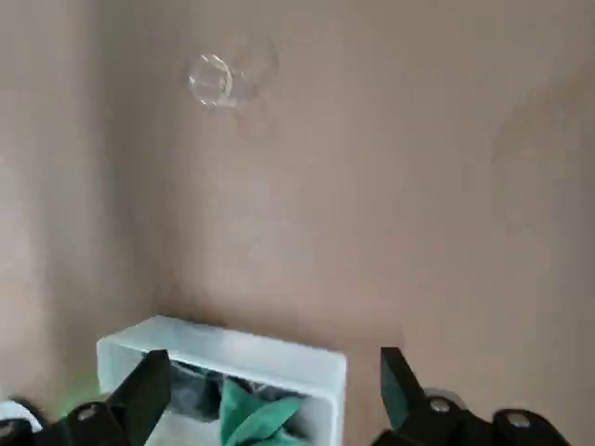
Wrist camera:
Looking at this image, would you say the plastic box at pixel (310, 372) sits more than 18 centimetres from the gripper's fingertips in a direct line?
yes

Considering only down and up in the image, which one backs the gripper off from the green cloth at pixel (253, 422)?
up

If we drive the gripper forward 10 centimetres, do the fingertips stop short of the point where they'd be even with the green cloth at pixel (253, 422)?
yes

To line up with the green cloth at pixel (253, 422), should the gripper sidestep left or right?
left

